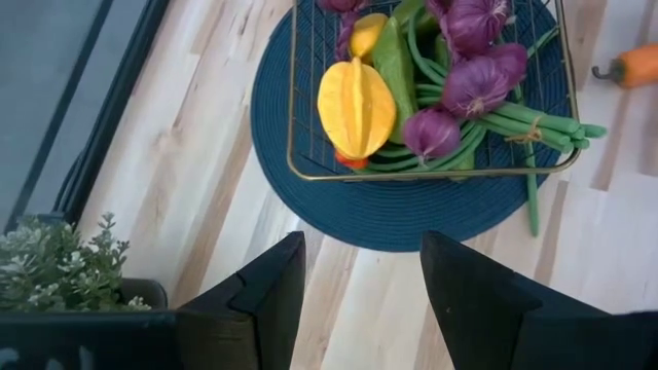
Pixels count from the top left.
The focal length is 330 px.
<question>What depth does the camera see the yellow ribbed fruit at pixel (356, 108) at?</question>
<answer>30.2 centimeters</answer>
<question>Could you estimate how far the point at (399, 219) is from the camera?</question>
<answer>37.5 centimeters</answer>
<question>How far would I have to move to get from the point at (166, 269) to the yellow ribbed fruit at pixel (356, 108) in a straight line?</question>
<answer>33.0 centimeters</answer>
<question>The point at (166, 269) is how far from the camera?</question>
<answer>43.7 centimeters</answer>
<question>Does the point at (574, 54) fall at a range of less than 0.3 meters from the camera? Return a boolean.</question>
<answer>False</answer>
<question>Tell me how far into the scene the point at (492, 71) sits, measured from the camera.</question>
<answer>25.2 centimeters</answer>
